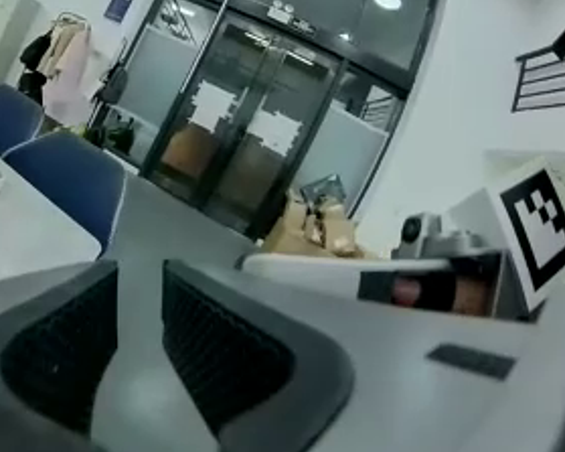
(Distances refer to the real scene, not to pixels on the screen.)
Query: What is the Euclidean distance between point [73, 256] and point [244, 325]?
Result: 12.3 inches.
Query: what is distance of point [19, 331] to the camera
Result: 2.1 inches.
Query: Which one is more in the foreground, point [244, 325] or point [73, 256]?
Result: Point [244, 325].
Query: Which one's nearer, point [199, 315] or point [57, 371]?
Result: Point [57, 371].
Query: Estimate depth: point [69, 365].
Result: 3.0 inches.
Query: How far does point [363, 274] lie from the point of view of this shot?
Result: 6.4 inches.
